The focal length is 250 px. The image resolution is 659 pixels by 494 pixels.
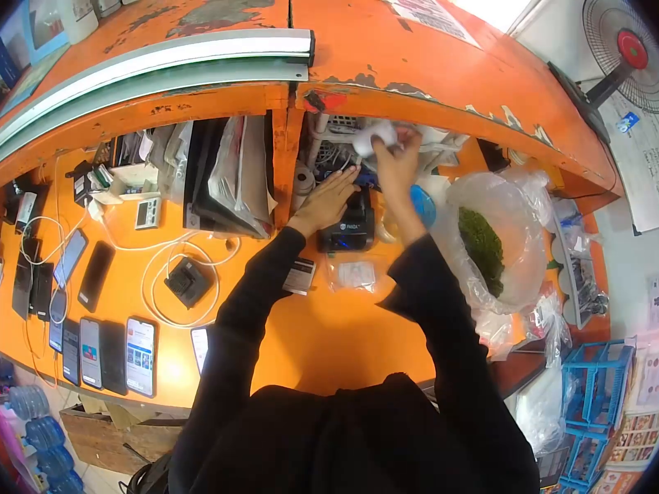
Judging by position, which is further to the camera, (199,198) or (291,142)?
(199,198)

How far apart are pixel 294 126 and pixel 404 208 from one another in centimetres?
17.7

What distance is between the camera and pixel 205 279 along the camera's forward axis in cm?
45.0

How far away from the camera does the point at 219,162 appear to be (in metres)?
0.301

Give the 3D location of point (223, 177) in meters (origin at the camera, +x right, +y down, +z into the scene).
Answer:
(-0.135, -0.089, 0.296)

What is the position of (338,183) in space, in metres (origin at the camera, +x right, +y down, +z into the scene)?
(0.016, -0.114, 0.449)

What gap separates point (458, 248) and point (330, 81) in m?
0.292

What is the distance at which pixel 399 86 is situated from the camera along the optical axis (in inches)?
6.62

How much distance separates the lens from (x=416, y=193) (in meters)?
0.449

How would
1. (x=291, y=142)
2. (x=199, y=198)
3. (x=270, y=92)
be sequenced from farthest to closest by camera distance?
(x=199, y=198) > (x=291, y=142) > (x=270, y=92)

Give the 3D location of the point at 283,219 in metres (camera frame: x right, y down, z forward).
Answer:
(-0.088, -0.054, 0.481)

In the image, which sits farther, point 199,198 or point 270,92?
point 199,198

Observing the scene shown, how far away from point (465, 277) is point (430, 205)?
17.3cm

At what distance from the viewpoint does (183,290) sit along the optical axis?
0.414 meters

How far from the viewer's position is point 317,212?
430 millimetres

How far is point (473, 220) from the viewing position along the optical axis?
1.702 feet

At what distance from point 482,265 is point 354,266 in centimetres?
29.1

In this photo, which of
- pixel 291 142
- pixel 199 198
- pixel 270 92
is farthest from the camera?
pixel 199 198

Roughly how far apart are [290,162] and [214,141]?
129 mm

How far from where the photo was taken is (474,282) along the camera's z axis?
331mm

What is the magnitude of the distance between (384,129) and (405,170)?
2.70 inches

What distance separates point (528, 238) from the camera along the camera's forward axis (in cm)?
41.2
